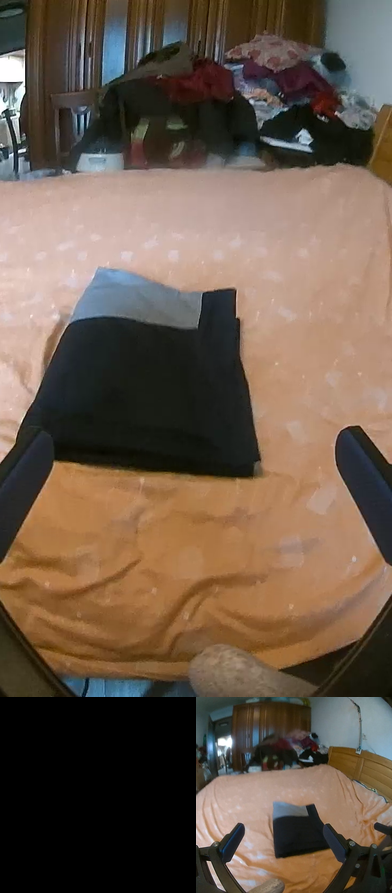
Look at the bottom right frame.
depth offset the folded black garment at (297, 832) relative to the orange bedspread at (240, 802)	-19.7 cm
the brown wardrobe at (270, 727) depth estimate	163.4 cm
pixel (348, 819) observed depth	52.0 cm
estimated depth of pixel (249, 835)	36.5 cm
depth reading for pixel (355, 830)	43.1 cm
